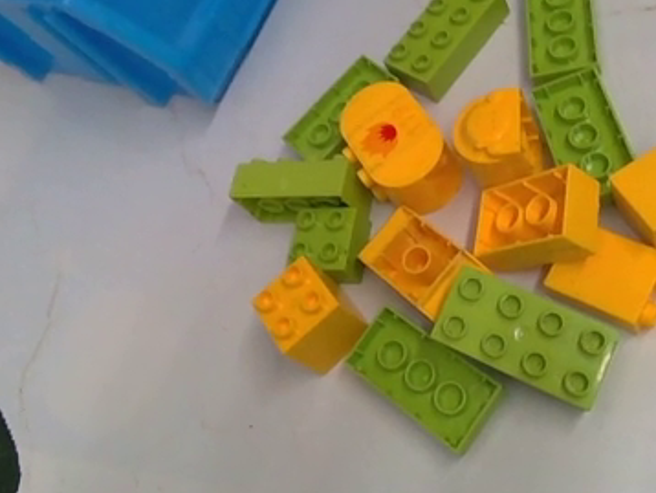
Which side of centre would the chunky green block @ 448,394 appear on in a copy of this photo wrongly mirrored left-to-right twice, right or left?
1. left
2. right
2
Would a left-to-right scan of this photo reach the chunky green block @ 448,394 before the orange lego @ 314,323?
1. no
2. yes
1
